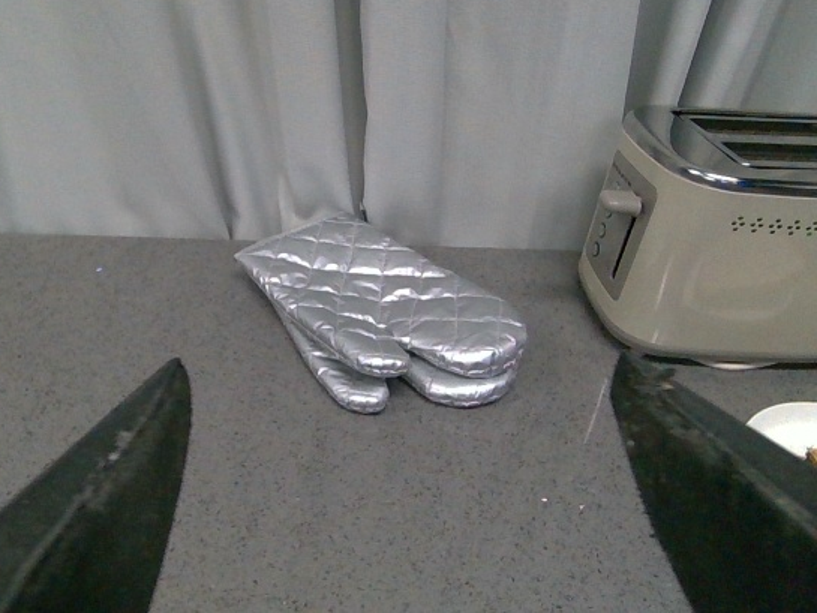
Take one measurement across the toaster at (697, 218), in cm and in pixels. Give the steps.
Physical size ~ 22.6 cm
Endpoints: (697, 110), (697, 358)
Apparent size = 358 - 110 = 248 px
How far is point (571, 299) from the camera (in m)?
0.611
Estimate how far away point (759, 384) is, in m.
0.512
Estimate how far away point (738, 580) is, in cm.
7.1
